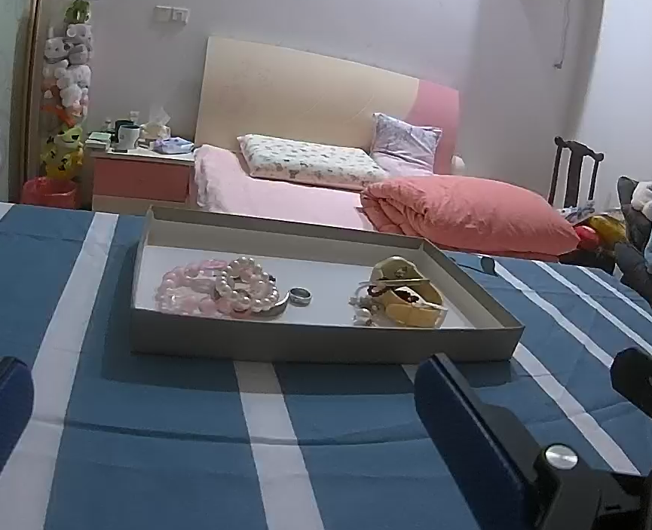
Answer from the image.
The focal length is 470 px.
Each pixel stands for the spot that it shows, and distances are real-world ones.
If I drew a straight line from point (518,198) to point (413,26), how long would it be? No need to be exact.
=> Somewhere around 1.4 m.
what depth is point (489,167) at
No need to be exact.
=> That's 2.9 m.
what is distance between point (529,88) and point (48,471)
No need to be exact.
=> My estimate is 3.3 m.
